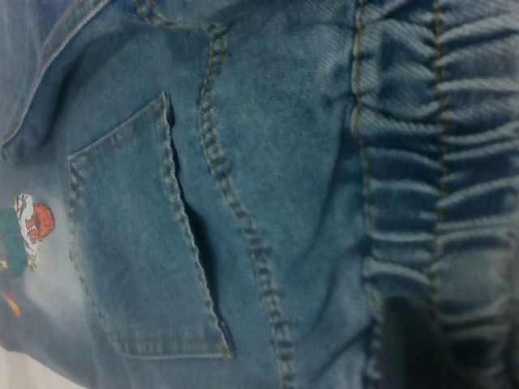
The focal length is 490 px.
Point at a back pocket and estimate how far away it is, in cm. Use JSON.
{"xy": [134, 251], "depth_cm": 24.3}
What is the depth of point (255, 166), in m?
0.16
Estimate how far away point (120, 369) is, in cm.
27.7
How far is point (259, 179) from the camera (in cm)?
15.6
